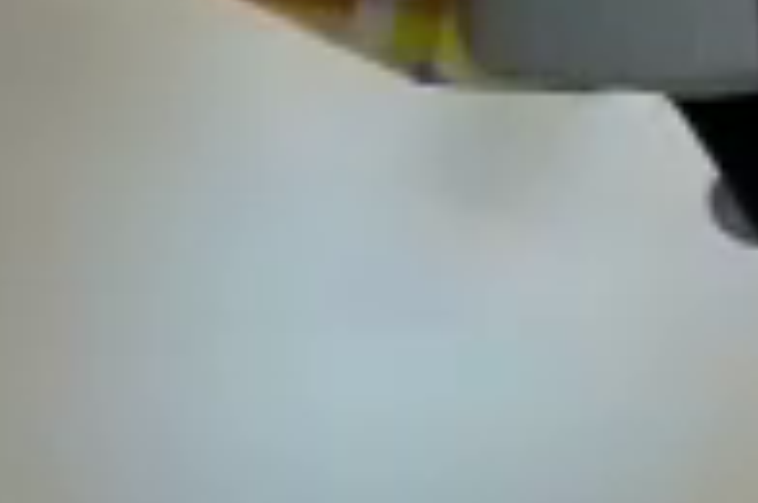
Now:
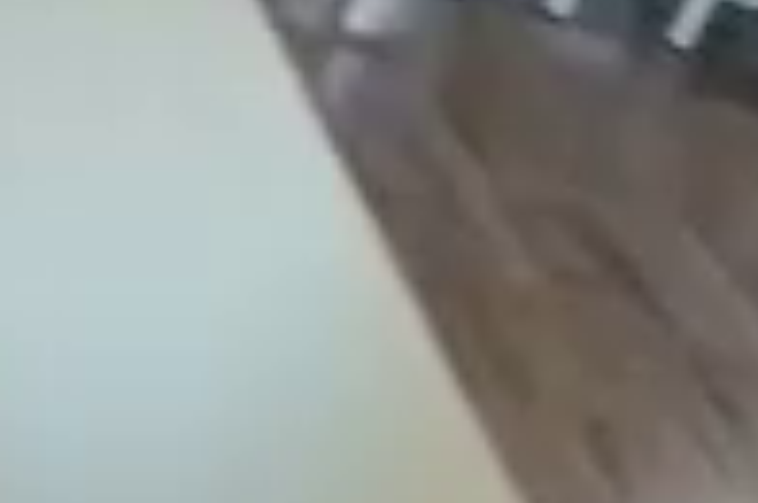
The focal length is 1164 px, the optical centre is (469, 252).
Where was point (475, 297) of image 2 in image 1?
out of view
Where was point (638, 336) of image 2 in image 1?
out of view
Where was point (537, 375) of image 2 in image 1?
out of view
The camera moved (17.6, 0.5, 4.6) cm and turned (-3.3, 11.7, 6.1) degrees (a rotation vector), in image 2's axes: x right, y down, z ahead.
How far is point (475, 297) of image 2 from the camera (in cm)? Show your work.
Same point in image 1: out of view, so can't triangulate
Estimated depth ≈ 192.3 cm
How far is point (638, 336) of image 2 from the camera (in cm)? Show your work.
Same point in image 1: out of view, so can't triangulate
Estimated depth ≈ 203.0 cm
